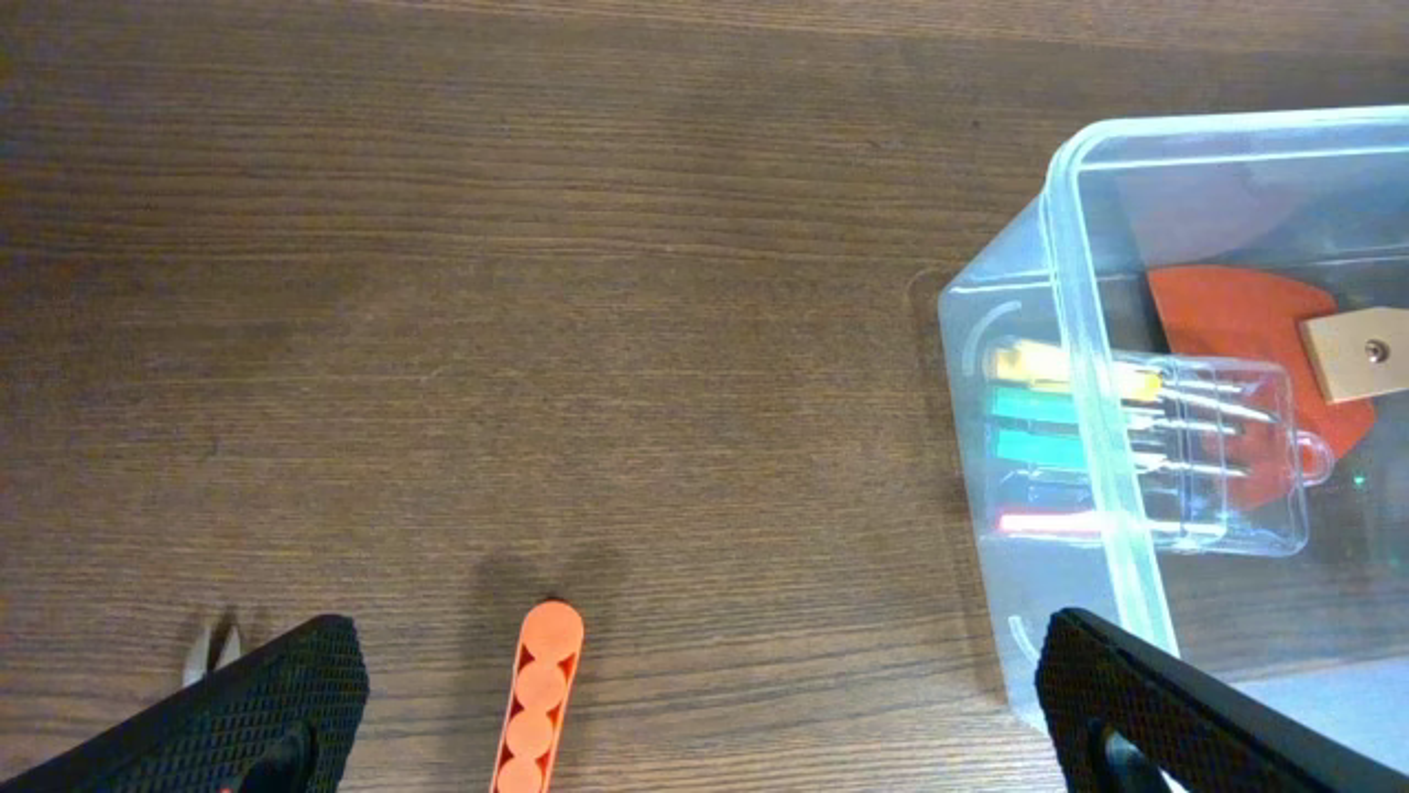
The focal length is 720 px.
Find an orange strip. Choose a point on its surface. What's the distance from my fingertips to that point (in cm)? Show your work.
Where the fingertips would meet: pixel (700, 651), depth: about 9.5 cm
Orange strip: pixel (536, 703), depth: about 21.4 cm
Forward = object depth - fingertip depth = 21.4 - 9.5 = 11.9 cm
Right of the fingertips: about -5.1 cm
Down from the fingertips: about 5.8 cm
Total distance = sqrt(forward^2 + right^2 + down^2) = sqrt(11.9^2 + (-5.1)^2 + 5.8^2) = 14.2 cm
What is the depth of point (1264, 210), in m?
0.242
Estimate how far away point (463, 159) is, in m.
0.273
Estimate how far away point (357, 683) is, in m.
0.094
